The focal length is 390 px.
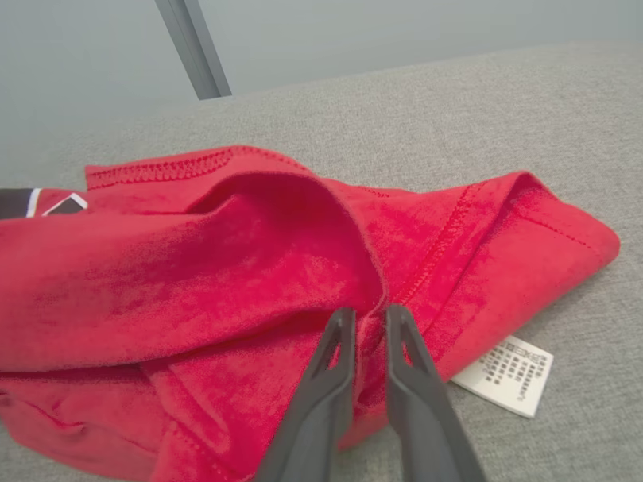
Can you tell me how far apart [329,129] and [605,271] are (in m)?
0.18

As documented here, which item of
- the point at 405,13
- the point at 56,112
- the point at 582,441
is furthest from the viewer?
the point at 56,112

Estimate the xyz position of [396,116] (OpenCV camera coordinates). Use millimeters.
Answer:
(49, -82, 264)

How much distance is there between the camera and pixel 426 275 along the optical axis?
0.448 ft

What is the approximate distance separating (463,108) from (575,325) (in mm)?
174

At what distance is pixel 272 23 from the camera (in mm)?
590

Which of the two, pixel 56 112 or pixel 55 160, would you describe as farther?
pixel 56 112

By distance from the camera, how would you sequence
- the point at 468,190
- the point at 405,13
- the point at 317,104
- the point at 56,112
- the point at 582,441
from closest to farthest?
the point at 582,441 < the point at 468,190 < the point at 317,104 < the point at 405,13 < the point at 56,112

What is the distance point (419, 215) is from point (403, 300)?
3.7 cm

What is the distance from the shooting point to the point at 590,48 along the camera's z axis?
313mm

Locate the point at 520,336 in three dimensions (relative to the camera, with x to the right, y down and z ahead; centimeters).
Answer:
(7.2, 3.4, 13.2)

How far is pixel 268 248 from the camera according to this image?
0.12 m

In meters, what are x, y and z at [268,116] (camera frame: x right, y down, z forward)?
(-0.038, -0.089, 0.297)

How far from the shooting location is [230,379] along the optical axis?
0.11 metres

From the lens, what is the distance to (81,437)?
0.12m

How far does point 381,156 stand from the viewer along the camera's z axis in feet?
0.74

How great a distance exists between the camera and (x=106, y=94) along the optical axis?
0.68 m

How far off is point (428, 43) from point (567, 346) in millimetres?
577

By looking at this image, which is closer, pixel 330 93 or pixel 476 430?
pixel 476 430

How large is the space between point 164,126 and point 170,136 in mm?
24

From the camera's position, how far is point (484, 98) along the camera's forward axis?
0.27 meters

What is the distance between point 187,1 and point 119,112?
220 millimetres

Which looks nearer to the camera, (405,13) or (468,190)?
(468,190)
